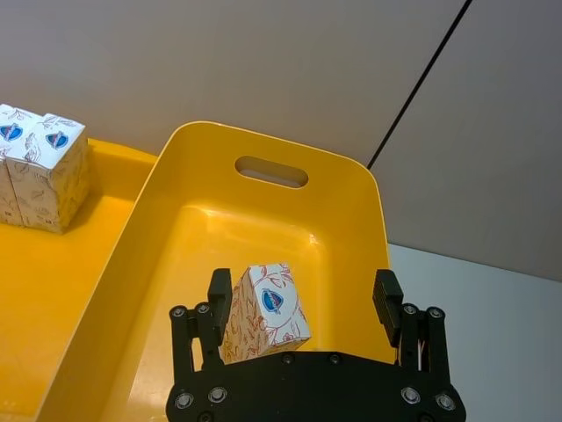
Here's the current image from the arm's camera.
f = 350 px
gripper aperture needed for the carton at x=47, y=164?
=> I'd estimate 2.8 inches.
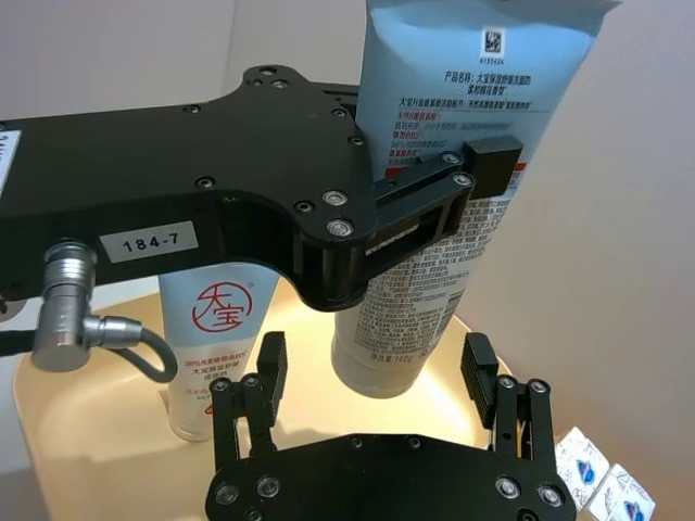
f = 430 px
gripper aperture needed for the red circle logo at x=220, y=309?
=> I'd estimate 1.4 inches.
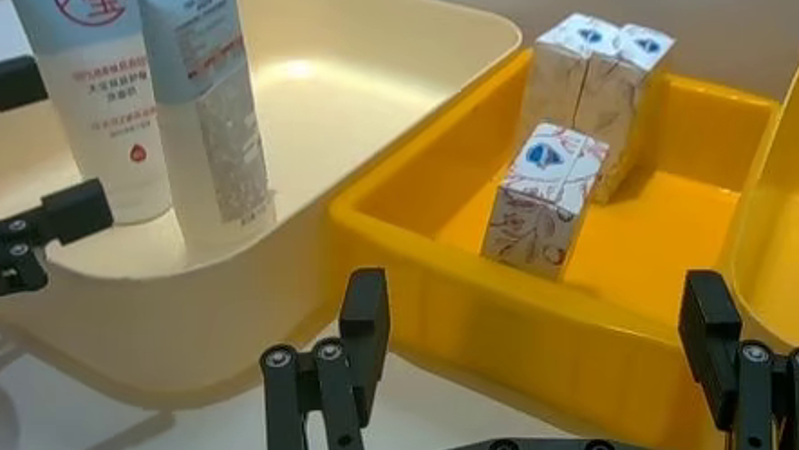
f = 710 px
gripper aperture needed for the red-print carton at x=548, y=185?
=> I'd estimate 1.4 inches.
